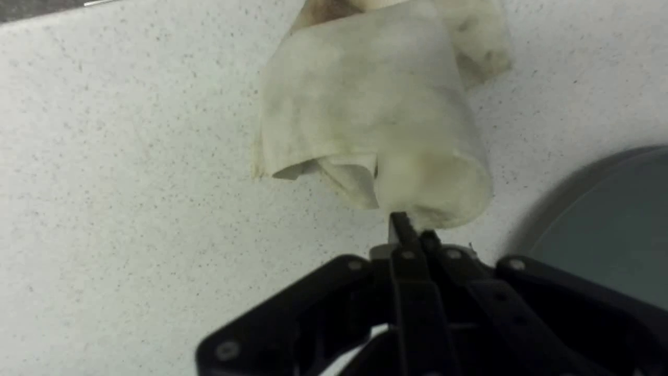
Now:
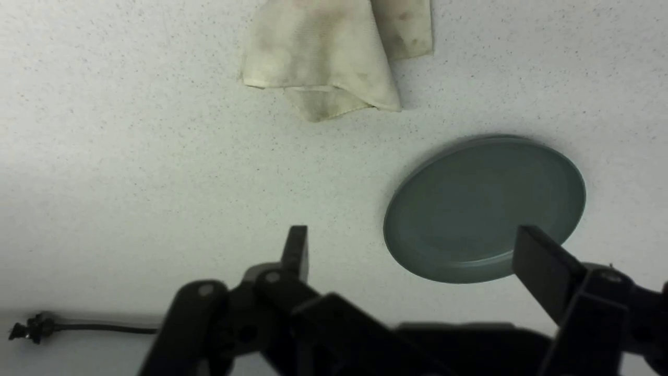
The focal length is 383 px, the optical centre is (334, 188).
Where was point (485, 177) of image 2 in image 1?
[625, 215]
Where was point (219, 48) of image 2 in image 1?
[220, 142]
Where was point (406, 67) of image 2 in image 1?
[482, 95]
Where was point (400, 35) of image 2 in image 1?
[465, 53]
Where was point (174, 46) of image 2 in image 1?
[156, 158]
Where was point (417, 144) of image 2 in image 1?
[519, 198]
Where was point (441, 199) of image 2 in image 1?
[571, 264]
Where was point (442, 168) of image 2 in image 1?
[563, 221]
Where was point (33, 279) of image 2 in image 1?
out of view
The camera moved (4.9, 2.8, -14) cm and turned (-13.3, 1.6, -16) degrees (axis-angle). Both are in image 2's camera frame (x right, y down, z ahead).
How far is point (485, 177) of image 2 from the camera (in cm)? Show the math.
Same point in image 1: (625, 215)
Lens distortion: small
With the camera's turn undone = (625, 215) rotated by (13.3, -1.6, 16) degrees = (599, 203)
Parallax in x = 599 - 485 = 114 px
Pixels from centre = 599 - 334 = 265 px
Depth = (focal length × move right - pixels from centre × move ahead) / parallax = (383 × 4.9 - 265 × (-14)) / 114 = (1876.7 - (-3710)) / 114 = 5586.7 / 114 = 49.0 cm
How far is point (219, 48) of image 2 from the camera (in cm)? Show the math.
Same point in image 1: (220, 142)
Lens distortion: small
With the camera's turn undone = (220, 142) rotated by (13.3, -1.6, 16) degrees = (232, 13)
Parallax in y = 13 - 48 = -35 px
Pixels from centre = 13 - 188 = -175 px
Depth = (focal length × move down - pixels from centre × move ahead) / parallax = (383 × 2.8 - (-175) × (-14)) / (-35) = (1072.4 - 2450) / (-35) = -1377.6 / (-35) = 39.4 cm
